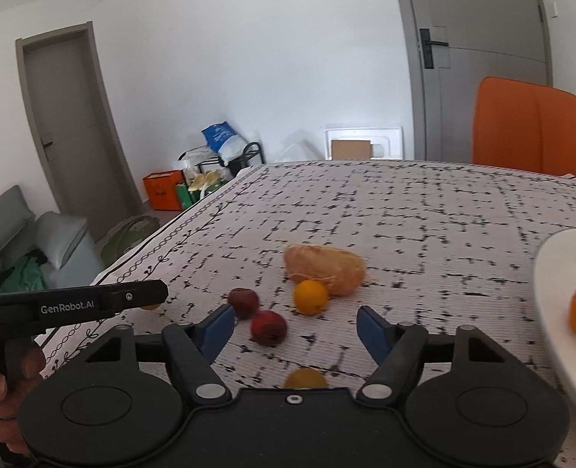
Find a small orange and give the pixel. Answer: (311, 296)
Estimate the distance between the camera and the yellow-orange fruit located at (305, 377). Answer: Around 14 centimeters
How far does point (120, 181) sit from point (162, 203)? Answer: Around 51 centimeters
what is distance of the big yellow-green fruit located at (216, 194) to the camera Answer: Not visible
